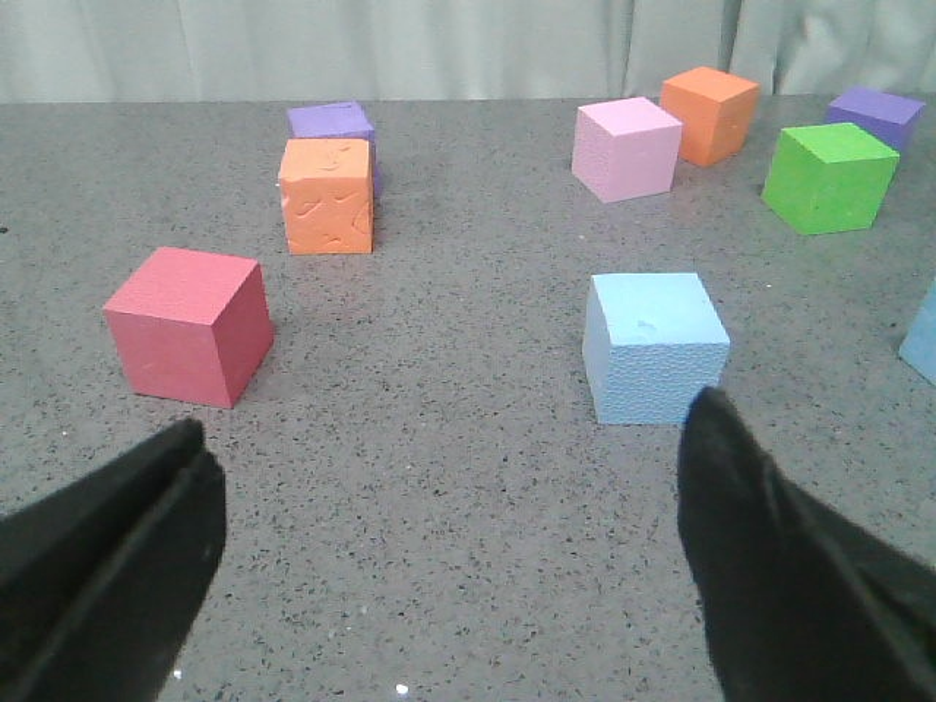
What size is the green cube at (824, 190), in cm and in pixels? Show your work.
True size: about 9.0 cm
Edge pixels: (810, 233), (847, 123)
Apparent size = sqrt((847 - 810)^2 + (233 - 123)^2) = 116 px
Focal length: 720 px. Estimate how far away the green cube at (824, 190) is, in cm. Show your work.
Distance from the camera = focal length * true size / apparent size = 720 * 9.0 / 116 = 55.9 cm
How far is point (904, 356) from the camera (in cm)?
43.6
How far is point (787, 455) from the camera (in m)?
0.38
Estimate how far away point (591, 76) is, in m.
0.75
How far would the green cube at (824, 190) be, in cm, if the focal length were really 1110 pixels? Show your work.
Distance from the camera = focal length * true size / apparent size = 1110 * 9.0 / 116 = 86.1 cm
